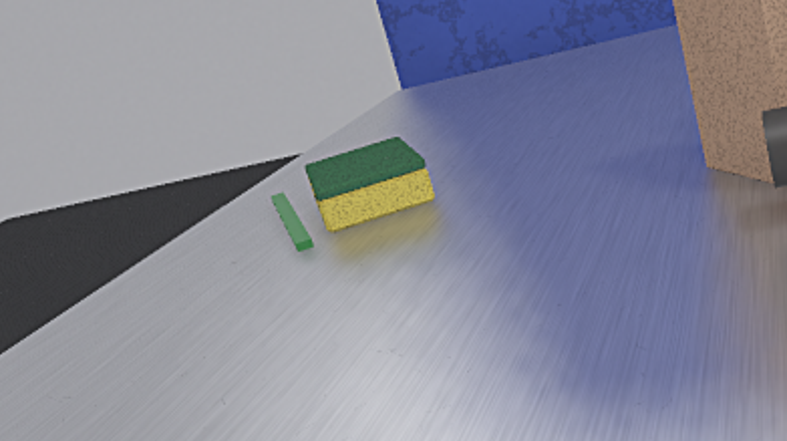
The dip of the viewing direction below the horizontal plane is 14°.
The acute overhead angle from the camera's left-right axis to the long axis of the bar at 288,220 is 78°.
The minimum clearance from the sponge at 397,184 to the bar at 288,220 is 1.1cm.
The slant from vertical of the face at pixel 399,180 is 2°.
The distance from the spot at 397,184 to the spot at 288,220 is 8.1cm.
